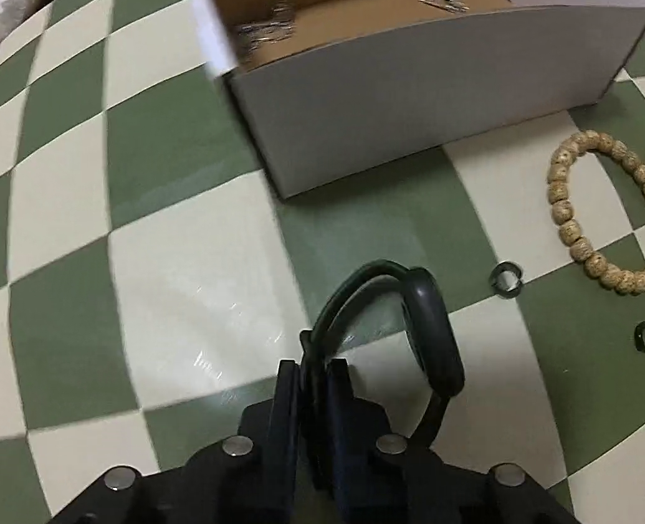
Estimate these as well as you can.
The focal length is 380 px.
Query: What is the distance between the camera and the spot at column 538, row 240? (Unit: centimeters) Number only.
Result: 13.5
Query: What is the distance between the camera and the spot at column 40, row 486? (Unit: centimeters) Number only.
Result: 12.2
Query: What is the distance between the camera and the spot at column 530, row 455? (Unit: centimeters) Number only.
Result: 11.3
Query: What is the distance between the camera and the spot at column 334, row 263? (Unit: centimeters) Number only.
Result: 14.0
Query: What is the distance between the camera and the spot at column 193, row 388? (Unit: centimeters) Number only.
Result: 13.2
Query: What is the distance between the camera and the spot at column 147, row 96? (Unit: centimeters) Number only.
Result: 17.5
